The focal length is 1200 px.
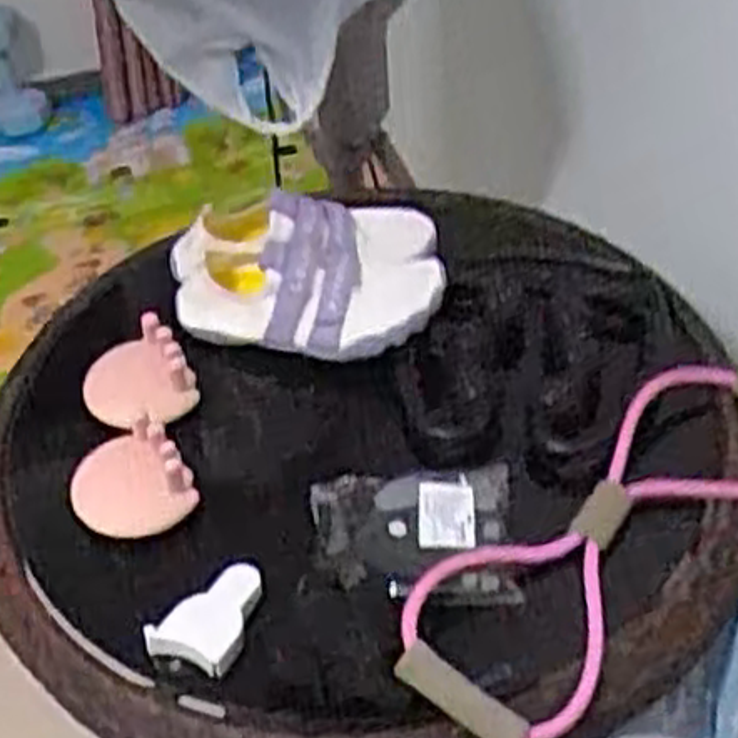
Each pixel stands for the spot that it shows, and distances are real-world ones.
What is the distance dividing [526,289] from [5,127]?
1.530m

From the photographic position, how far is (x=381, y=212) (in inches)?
43.18

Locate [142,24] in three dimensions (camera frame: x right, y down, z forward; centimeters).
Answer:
(-20.1, -30.5, 107.4)

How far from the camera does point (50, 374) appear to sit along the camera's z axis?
1038 millimetres

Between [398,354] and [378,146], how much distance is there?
46.4cm

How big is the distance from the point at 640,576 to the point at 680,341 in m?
0.212

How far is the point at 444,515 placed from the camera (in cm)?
85.9

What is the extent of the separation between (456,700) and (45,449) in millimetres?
406

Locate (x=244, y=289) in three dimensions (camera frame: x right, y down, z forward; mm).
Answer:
(-107, -68, 1034)

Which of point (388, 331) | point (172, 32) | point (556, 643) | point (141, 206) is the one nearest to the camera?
point (556, 643)

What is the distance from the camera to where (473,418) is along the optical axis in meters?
0.951

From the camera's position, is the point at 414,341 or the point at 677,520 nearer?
the point at 677,520

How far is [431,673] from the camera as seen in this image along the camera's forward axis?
2.576ft

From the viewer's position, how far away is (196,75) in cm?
111.2

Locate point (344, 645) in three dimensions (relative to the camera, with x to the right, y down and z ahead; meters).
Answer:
(-0.016, 0.185, 0.798)

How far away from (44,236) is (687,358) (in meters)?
1.343

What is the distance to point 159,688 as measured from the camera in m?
0.814

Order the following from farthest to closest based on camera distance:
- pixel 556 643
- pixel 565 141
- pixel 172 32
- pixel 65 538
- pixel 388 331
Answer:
pixel 565 141
pixel 172 32
pixel 388 331
pixel 65 538
pixel 556 643

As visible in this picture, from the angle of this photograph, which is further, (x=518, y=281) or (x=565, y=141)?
(x=565, y=141)

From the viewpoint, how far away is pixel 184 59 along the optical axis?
3.672 feet

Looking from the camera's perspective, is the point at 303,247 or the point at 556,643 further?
the point at 303,247

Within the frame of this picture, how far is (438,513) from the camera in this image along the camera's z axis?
0.860 metres

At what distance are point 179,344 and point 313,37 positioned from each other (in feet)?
1.103
